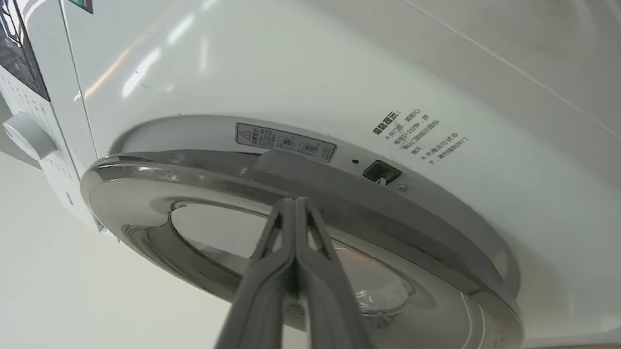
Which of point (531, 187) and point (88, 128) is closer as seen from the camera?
point (531, 187)

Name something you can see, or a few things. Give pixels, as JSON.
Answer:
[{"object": "glossy round washing machine door", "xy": [157, 194]}]

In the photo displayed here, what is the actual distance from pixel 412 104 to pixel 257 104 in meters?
0.089

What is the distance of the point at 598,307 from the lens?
0.251m

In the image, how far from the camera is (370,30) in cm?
15.3

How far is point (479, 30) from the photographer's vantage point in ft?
0.584

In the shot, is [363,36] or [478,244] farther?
[478,244]

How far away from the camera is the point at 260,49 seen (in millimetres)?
172

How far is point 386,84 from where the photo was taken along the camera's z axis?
0.546 feet

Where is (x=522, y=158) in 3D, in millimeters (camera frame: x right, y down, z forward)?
(107, -8, 174)

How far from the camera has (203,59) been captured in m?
0.187

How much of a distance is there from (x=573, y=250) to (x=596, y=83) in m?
0.101

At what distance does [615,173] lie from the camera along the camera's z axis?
6.67 inches

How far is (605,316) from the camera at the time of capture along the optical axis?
0.845 ft

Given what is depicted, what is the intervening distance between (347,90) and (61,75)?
8.92 inches

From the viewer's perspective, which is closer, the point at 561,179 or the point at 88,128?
the point at 561,179

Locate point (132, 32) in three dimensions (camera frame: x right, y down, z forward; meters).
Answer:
(-0.105, -0.084, 0.187)

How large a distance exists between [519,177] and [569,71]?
2.62 inches
